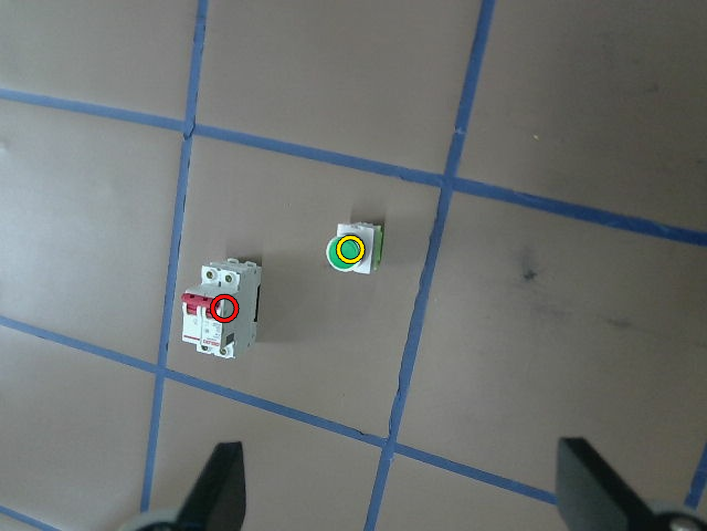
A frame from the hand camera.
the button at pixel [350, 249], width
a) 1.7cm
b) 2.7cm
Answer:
b) 2.7cm
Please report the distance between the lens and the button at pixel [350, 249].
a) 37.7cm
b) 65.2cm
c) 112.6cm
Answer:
a) 37.7cm
